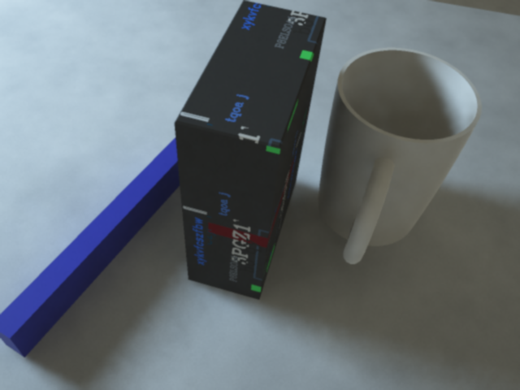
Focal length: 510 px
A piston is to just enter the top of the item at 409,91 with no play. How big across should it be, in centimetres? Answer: Approximately 6.9 centimeters
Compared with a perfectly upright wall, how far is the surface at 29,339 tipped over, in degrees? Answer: Approximately 0 deg
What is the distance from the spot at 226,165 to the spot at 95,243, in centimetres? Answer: Approximately 10.9 centimeters
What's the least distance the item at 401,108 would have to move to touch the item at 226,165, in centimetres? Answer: Approximately 1.2 centimeters
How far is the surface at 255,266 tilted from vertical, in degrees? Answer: Approximately 0 deg
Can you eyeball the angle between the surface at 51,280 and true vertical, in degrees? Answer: Approximately 90 deg
